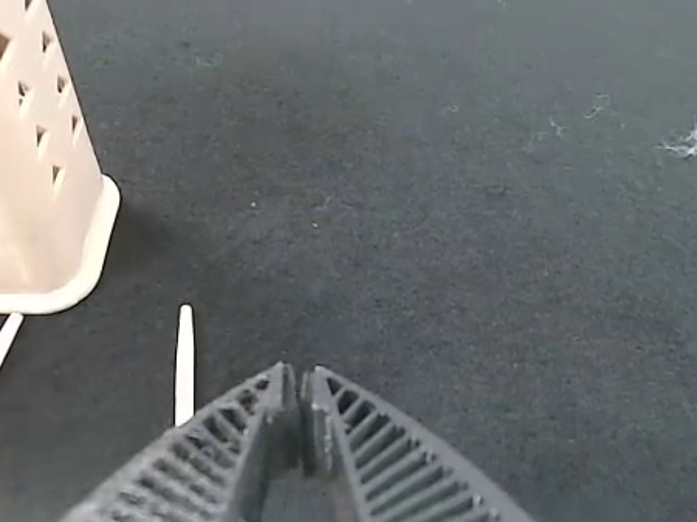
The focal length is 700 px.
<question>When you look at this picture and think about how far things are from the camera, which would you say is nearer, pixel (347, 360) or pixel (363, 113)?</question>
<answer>pixel (347, 360)</answer>
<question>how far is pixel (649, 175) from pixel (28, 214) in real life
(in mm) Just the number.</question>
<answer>220</answer>
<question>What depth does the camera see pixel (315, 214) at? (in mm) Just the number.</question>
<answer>262</answer>
